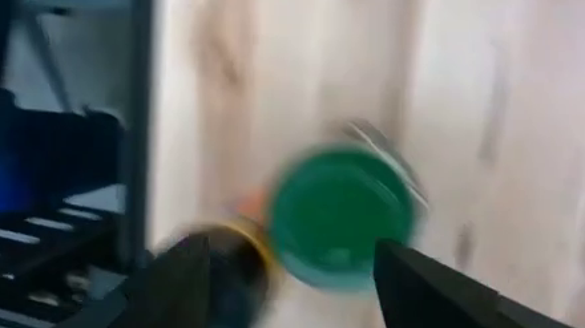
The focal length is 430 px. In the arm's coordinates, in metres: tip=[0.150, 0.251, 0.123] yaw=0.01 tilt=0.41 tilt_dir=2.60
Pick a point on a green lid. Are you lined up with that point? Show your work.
Green lid: pixel (342, 206)
Where the gripper would land: (313, 234)
Offset right in the picture: about 0.008 m
Offset up in the picture: about 0.009 m
Picture right, in the arm's axes = (cos(yaw), sin(yaw)) = (cos(0.01), sin(0.01)) = (1.000, 0.010)
Picture up, in the arm's axes = (-sin(yaw), cos(yaw)) = (-0.010, 1.000)
Move = offset right * picture right + offset up * picture up = 0.008 * (1.000, 0.010) + 0.009 * (-0.010, 1.000) = (0.008, 0.009) m
Target = tip + move = (0.150, 0.251) + (0.008, 0.009) = (0.158, 0.260) m
Length of the move = sqrt(0.008^2 + 0.009^2) = 0.012 m
Lined up (within 0.02 m)? 0.012 < 0.02, so yes
